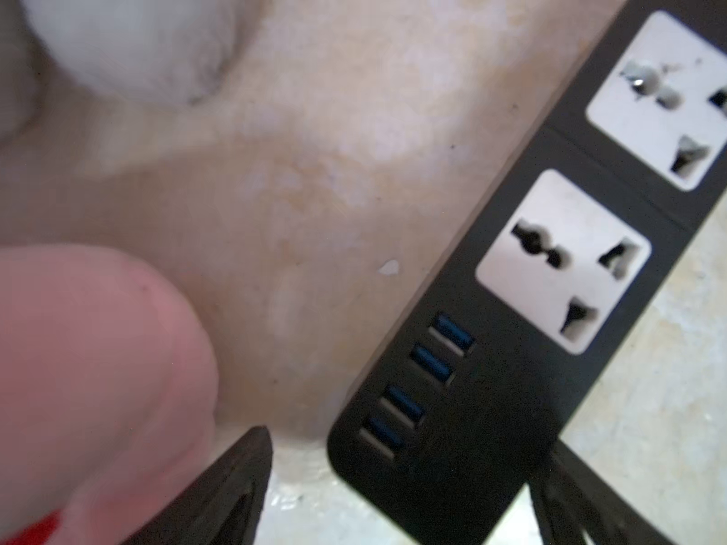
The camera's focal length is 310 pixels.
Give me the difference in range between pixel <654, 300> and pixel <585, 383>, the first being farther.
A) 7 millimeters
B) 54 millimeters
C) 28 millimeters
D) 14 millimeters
C)

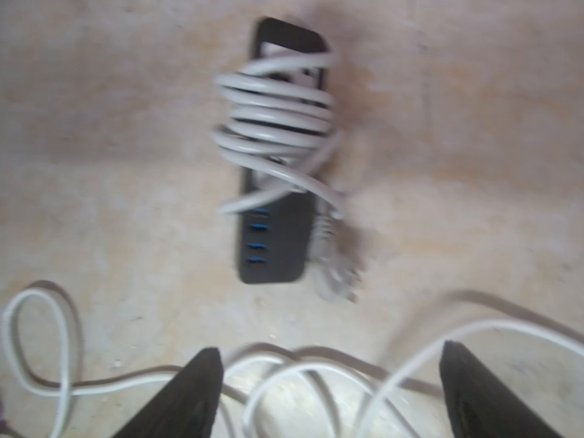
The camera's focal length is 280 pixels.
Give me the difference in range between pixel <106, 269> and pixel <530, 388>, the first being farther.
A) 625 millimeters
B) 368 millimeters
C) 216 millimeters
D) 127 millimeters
D)

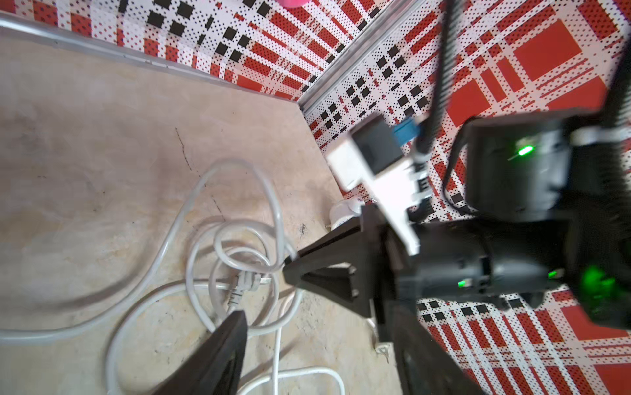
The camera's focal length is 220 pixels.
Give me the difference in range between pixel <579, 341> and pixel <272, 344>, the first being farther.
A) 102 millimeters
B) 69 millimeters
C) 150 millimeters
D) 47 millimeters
C)

